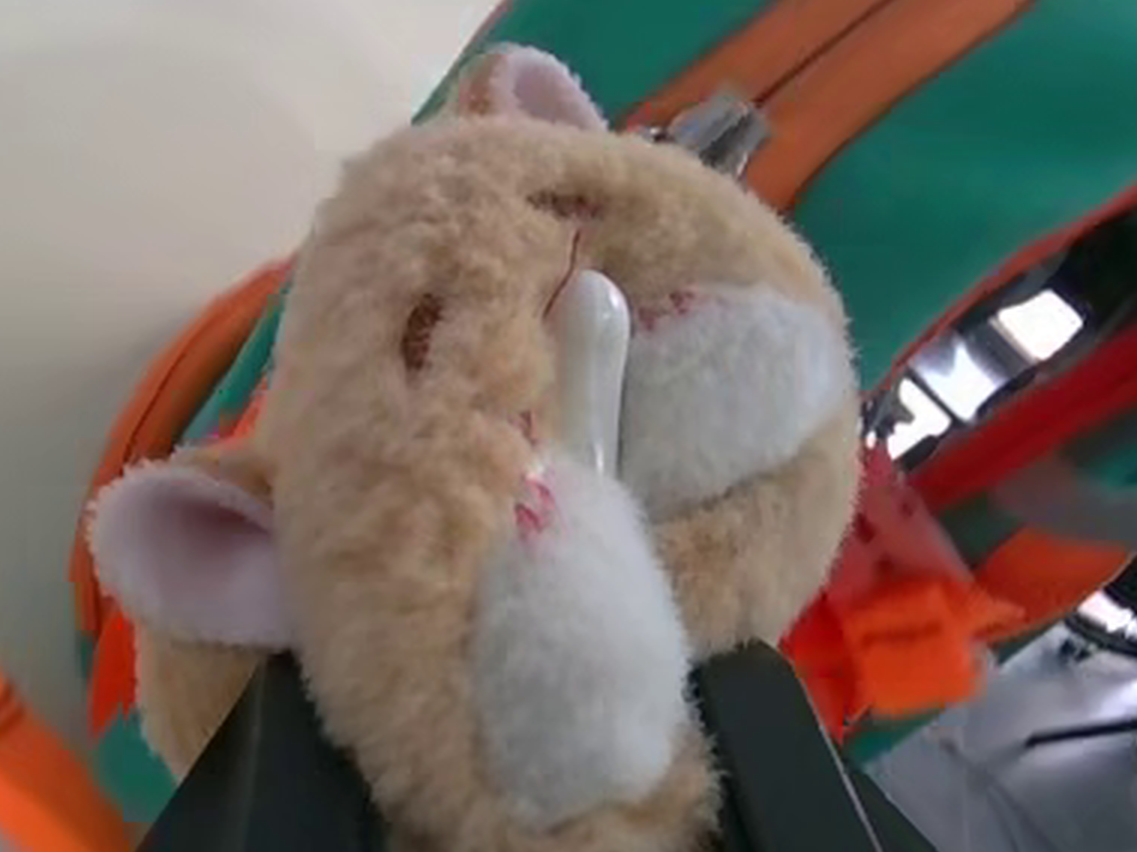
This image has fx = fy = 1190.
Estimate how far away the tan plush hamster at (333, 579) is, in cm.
7.4
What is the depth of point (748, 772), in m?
0.07
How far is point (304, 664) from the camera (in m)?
0.07
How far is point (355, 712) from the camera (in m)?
0.07
